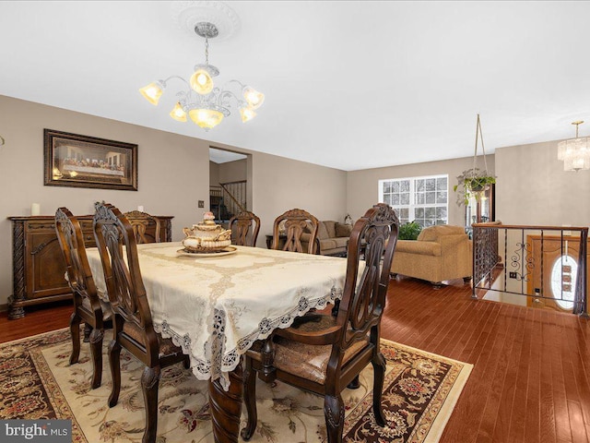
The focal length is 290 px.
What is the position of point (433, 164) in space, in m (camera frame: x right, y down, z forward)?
(3.33, -1.36, 6.91)

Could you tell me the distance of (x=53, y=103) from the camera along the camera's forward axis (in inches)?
134

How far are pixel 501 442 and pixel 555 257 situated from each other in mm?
5342

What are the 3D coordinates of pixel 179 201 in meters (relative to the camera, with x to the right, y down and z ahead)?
(-1.87, -0.32, 4.66)

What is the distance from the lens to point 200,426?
4.70ft

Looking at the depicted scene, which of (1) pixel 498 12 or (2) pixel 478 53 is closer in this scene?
(1) pixel 498 12

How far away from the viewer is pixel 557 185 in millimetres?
5145

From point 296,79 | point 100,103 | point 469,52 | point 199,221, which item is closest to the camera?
point 469,52

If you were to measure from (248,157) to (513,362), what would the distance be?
5102 millimetres

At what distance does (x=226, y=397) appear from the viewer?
41.7 inches

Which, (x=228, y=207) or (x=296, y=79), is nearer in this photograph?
(x=296, y=79)

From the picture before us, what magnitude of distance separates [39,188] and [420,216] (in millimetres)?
7390

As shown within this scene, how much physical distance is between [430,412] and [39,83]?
14.1 ft

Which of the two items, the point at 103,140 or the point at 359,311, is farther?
the point at 103,140

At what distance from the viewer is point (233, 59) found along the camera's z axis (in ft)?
8.07

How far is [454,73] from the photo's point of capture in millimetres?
2725

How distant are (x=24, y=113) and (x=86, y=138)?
605mm

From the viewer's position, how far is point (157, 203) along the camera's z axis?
4.38 metres

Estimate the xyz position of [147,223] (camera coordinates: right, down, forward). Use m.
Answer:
(-1.89, 0.03, 3.71)

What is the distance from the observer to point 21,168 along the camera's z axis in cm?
326

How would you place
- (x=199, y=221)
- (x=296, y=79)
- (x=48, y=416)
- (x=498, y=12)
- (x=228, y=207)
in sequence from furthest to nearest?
(x=228, y=207), (x=199, y=221), (x=296, y=79), (x=498, y=12), (x=48, y=416)

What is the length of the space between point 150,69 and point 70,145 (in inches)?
72.0

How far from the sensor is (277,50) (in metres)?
2.33
